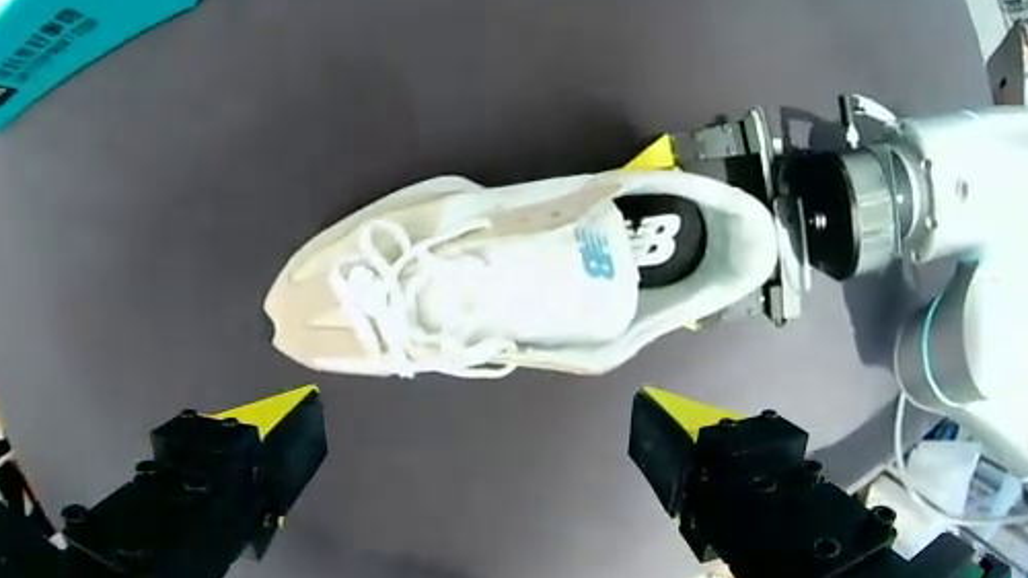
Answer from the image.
Prompt: how long the tongue seen at (556, 286) in real life
Response: 10.0 cm.

Prompt: In the real world, how wide is the shoe seen at (465, 280)?
Response: 8.9 cm.

Prompt: Let's figure out how wide the tongue seen at (556, 286) is.
Response: 5.1 cm.

Prompt: the black insole seen at (665, 225) or the shoe seen at (465, 280) nearer to camera
Response: The shoe.

